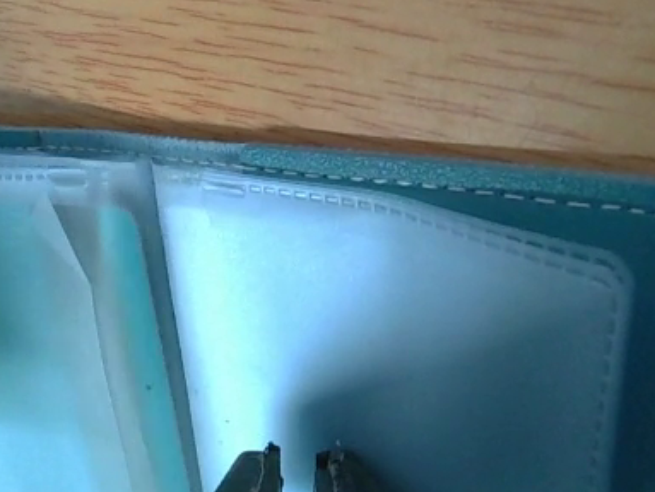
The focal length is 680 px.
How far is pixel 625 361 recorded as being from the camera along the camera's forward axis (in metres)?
0.064

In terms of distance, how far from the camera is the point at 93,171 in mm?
93

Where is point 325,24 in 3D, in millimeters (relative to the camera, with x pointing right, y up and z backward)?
(0, 25, -75)

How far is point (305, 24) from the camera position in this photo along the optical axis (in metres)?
0.076

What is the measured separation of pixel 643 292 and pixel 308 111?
41mm

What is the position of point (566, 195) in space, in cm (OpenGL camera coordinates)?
(2.3, 0.5, -6.5)

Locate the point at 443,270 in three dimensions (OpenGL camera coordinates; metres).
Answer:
(0.012, -0.003, -0.072)

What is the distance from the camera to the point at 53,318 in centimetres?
10.7

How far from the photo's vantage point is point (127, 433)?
0.358 feet

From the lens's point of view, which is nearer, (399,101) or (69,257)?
(399,101)

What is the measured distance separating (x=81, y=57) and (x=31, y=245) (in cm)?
3.0

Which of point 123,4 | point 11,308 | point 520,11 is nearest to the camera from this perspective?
point 520,11

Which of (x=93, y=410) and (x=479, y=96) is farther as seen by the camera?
(x=93, y=410)

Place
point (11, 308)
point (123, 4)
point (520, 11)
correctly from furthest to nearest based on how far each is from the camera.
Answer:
1. point (11, 308)
2. point (123, 4)
3. point (520, 11)

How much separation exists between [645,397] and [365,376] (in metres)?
0.031

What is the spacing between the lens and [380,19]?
0.071 metres

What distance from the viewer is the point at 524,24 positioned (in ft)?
0.209

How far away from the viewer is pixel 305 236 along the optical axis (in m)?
0.080

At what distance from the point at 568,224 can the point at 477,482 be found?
3.3cm

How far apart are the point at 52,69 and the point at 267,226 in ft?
0.164

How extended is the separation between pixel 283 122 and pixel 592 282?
0.040 meters

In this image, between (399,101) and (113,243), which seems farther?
(113,243)

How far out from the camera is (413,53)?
0.232 ft
